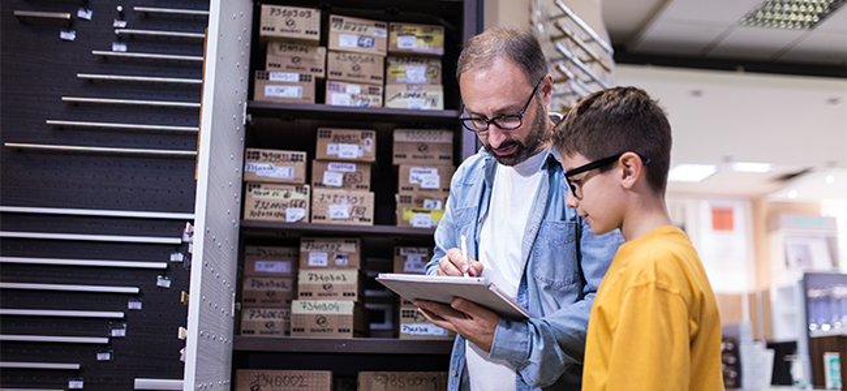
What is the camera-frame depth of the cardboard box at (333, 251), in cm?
225.6
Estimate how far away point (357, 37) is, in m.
2.355
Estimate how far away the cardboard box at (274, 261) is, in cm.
227.7
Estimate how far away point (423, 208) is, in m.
2.289
